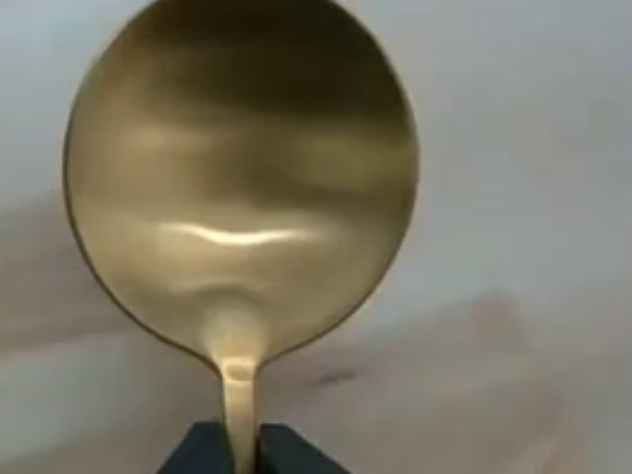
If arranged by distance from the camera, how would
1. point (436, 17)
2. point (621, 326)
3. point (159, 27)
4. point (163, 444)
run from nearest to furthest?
point (159, 27)
point (163, 444)
point (621, 326)
point (436, 17)

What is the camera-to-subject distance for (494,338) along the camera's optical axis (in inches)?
5.39

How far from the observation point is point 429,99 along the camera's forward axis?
0.508 ft

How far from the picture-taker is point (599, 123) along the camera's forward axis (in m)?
0.158

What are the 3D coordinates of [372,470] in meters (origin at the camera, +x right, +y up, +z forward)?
(0.009, -0.037, 0.124)

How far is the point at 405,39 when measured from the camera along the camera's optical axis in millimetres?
160

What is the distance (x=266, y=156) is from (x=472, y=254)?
0.053 meters

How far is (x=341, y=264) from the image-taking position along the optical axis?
10.7 centimetres

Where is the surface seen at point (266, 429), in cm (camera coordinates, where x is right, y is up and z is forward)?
(-0.7, -2.6, 10.2)

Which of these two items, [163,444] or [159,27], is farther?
[163,444]

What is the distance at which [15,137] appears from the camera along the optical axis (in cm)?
13.8

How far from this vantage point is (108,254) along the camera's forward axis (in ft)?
0.338

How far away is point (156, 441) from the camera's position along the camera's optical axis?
12.0 centimetres

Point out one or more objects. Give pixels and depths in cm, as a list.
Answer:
- gold spoon (240,156): 10.3 cm

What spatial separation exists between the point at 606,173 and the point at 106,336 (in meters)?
0.095

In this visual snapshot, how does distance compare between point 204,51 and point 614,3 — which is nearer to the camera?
point 204,51

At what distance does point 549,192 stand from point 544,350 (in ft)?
0.098
